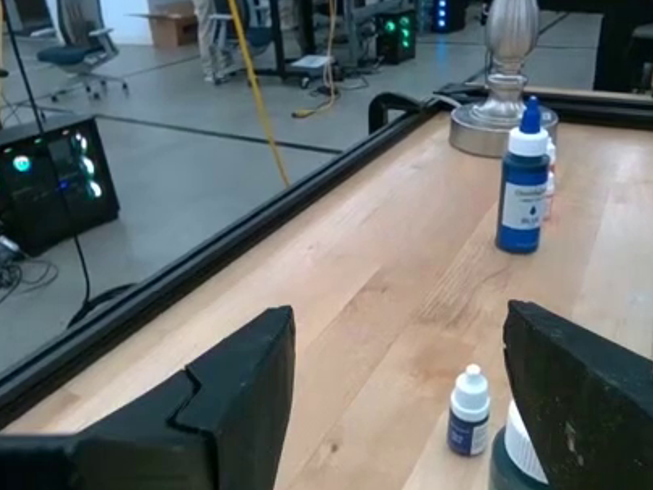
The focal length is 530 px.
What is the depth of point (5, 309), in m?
1.555
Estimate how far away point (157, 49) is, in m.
4.511
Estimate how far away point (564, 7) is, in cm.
99.2
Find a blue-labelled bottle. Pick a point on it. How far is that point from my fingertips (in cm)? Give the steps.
Where the fingertips would meet: pixel (395, 316), depth ≈ 11.0 cm
Blue-labelled bottle: pixel (524, 177), depth ≈ 38.4 cm
Ahead = object depth − fingertip depth = 38.4 − 11.0 = 27.4 cm
Right of the fingertips ≈ 12.0 cm
Down from the fingertips ≈ -5.4 cm
Distance = √(ahead² + right² + down²) = √(27.4² + 12.0² + (-5.4)²) = 30.4 cm
